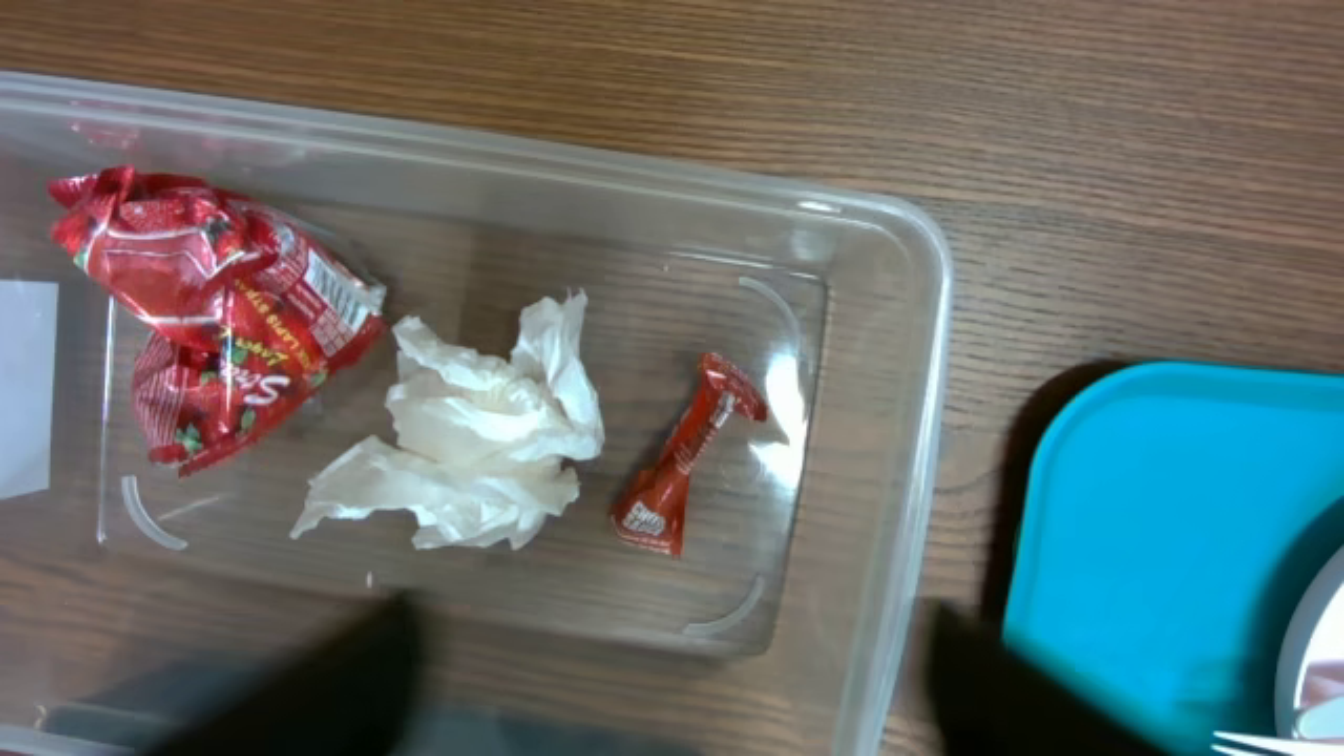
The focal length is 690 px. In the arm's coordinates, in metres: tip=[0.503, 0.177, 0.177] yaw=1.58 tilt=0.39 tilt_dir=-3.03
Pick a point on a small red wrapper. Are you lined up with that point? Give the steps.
Small red wrapper: pixel (683, 463)
Spot straight below the gripper: (690, 440)
Error right in the image ≈ -0.002 m
Error up in the image ≈ -0.008 m
Image right, in the arm's axes = (cos(yaw), sin(yaw)) = (cos(1.58), sin(1.58)) = (-0.009, 1.000)
Image up, in the arm's axes = (-sin(yaw), cos(yaw)) = (-1.000, -0.009)
Move = error right · image right + error up · image up = -0.002 · (-0.009, 1.000) + (-0.008) · (-1.000, -0.009) = (0.008, -0.002) m
Goal = tip + move = (0.503, 0.177) + (0.008, -0.002) = (0.511, 0.175) m
Length of the move = √(0.008² + (-0.002)²) = 0.008 m
Lined up (within 0.02 m)? 0.008 < 0.02, so yes
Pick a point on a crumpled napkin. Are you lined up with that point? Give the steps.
Crumpled napkin: pixel (473, 429)
Spot straight below the gripper: (690, 440)
Error right in the image ≈ -0.072 m
Error up in the image ≈ 0.008 m
Image right, in the arm's axes = (cos(yaw), sin(yaw)) = (cos(1.58), sin(1.58)) = (-0.009, 1.000)
Image up, in the arm's axes = (-sin(yaw), cos(yaw)) = (-1.000, -0.009)
Move = error right · image right + error up · image up = -0.072 · (-0.009, 1.000) + 0.008 · (-1.000, -0.009) = (-0.007, -0.072) m
Goal = tip + move = (0.503, 0.177) + (-0.007, -0.072) = (0.496, 0.105) m
Length of the move = √((-0.007)² + (-0.072)²) = 0.072 m
Lined up (within 0.02 m)? 0.072 ≥ 0.02, so no
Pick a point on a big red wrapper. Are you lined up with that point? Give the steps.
Big red wrapper: pixel (211, 316)
Spot straight below the gripper: (690, 440)
Error right in the image ≈ -0.178 m
Error up in the image ≈ 0.045 m
Image right, in the arm's axes = (cos(yaw), sin(yaw)) = (cos(1.58), sin(1.58)) = (-0.009, 1.000)
Image up, in the arm's axes = (-sin(yaw), cos(yaw)) = (-1.000, -0.009)
Move = error right · image right + error up · image up = -0.178 · (-0.009, 1.000) + 0.045 · (-1.000, -0.009) = (-0.043, -0.178) m
Goal = tip + move = (0.503, 0.177) + (-0.043, -0.178) = (0.460, -0.001) m
Length of the move = √((-0.043)² + (-0.178)²) = 0.183 m
Lined up (within 0.02 m)? 0.183 ≥ 0.02, so no
